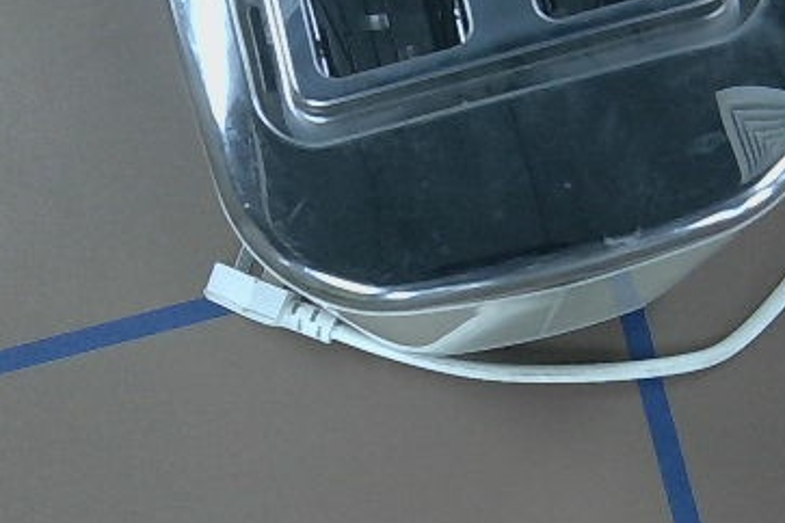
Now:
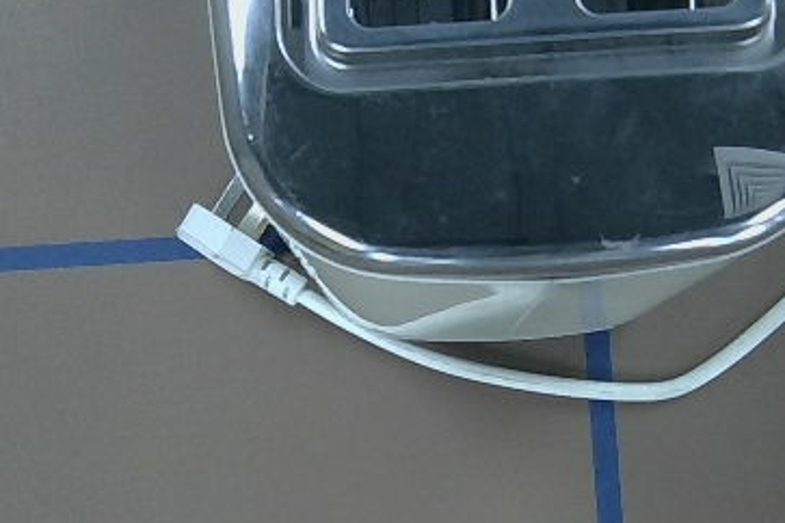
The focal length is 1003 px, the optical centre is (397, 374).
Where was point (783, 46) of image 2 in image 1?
[750, 11]
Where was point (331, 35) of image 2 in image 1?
[305, 92]
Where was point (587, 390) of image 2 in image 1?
[632, 371]
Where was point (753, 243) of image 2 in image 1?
[762, 208]
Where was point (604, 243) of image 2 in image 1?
[607, 241]
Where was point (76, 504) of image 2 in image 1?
out of view
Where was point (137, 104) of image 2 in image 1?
[145, 177]
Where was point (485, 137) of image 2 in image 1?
[472, 161]
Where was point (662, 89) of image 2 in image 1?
[637, 79]
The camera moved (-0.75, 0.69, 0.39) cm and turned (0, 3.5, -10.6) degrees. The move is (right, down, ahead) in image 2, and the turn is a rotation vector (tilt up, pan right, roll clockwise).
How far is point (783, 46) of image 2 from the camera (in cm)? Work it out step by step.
In image 1: (750, 11)
Lens distortion: small
Corrected for the turn = (750, 11) rotated by (0, -3.5, 10.6) degrees = (742, 83)
Disparity in x = 742 - 783 = -41 px
Pixels from centre = 742 - 397 = 345 px
Depth = (focal length · move right - pixels from centre · move ahead) / disparity = (1003 · (-0.75) - 345 · 0.39) / (-41) = (-752.25 - 134.55) / (-41) = -886.8 / (-41) = 21.6 cm
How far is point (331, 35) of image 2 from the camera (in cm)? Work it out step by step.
In image 1: (305, 92)
Lens distortion: small
Corrected for the turn = (305, 92) rotated by (0, -3.5, 10.6) degrees = (297, 72)
Disparity in y = 72 - 35 = 37 px
Pixels from centre = 72 - 374 = -302 px
Depth = (focal length · move down - pixels from centre · move ahead) / disparity = (1003 · 0.69 - (-302) · 0.39) / 37 = (692.07 - (-117.78)) / 37 = 809.85 / 37 = 21.9 cm
